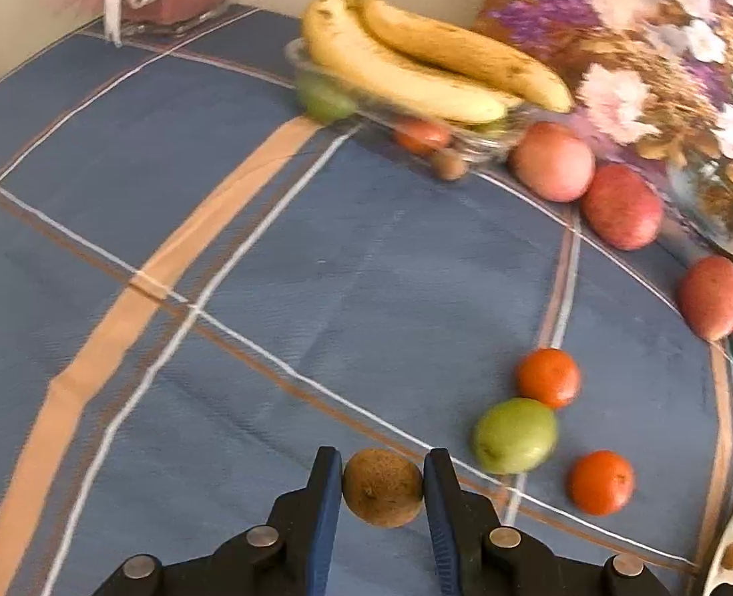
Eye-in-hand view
(1) For this image, is the point at (x=53, y=419) less than 10 cm away from the camera?
Solution: No.
(2) Tell me how far into the scene the point at (x=338, y=35) sits, measured from the camera. (in cm)
Solution: ~26 cm.
(3) Estimate the real-world distance between the point at (x=338, y=35) and the point at (x=541, y=164). (in cm)
Solution: ~19 cm.
